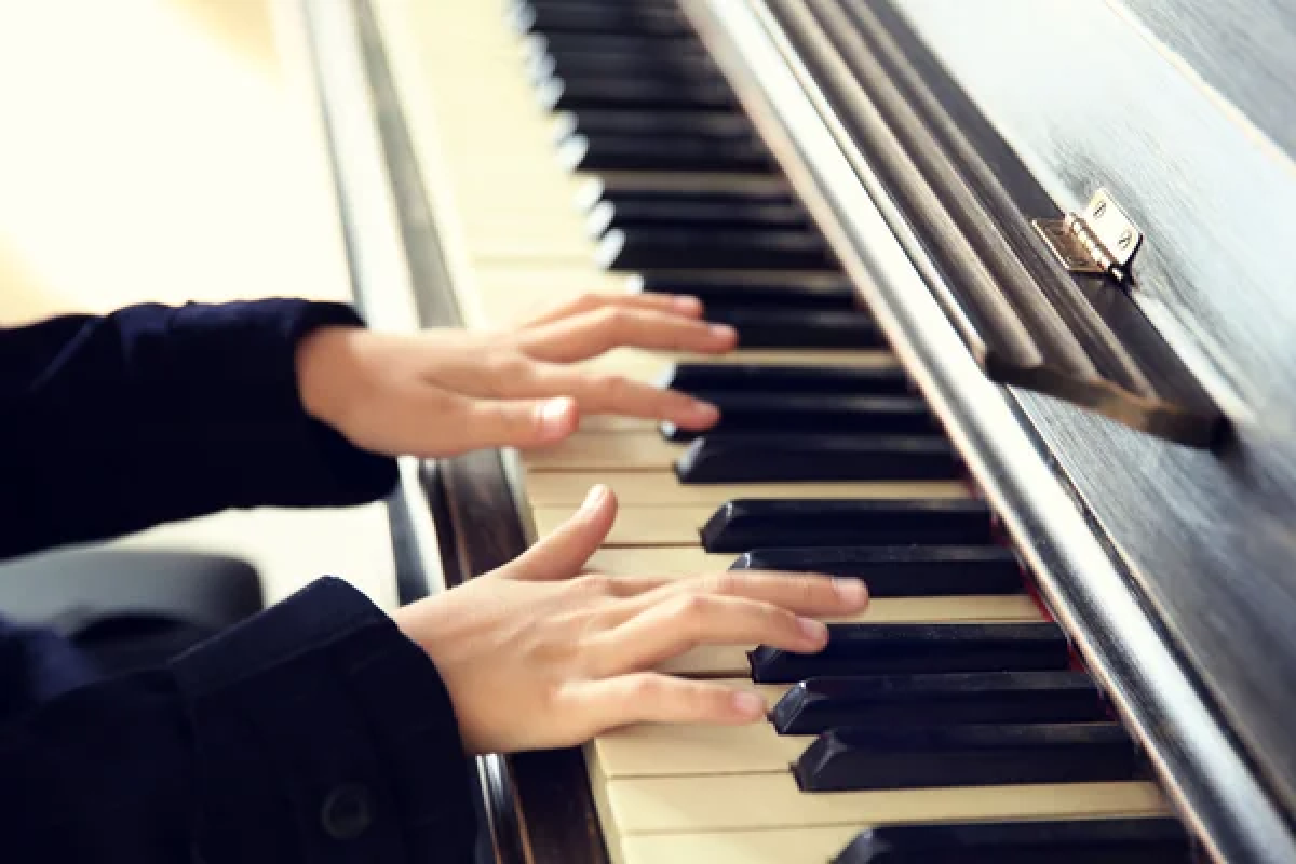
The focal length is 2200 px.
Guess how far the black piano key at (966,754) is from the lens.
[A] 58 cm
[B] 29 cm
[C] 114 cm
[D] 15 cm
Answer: [A]
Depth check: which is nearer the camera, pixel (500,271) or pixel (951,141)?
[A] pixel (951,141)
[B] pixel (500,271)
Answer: [A]
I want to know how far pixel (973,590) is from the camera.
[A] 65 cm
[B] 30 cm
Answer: [A]
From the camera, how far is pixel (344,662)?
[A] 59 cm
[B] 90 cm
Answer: [A]
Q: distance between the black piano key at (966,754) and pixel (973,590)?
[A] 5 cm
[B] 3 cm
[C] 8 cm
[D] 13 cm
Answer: [C]
